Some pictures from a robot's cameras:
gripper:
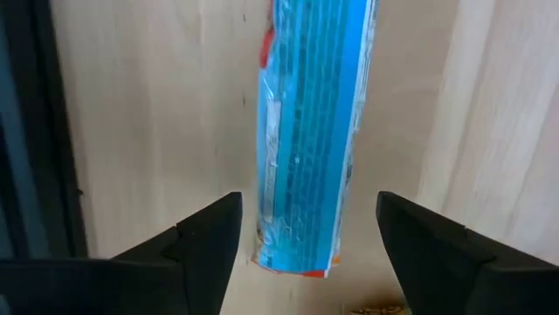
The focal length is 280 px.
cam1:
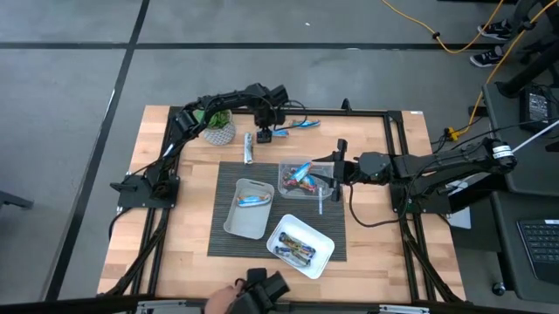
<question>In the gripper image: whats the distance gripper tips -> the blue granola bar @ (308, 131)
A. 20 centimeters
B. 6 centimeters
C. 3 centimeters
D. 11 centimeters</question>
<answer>C</answer>
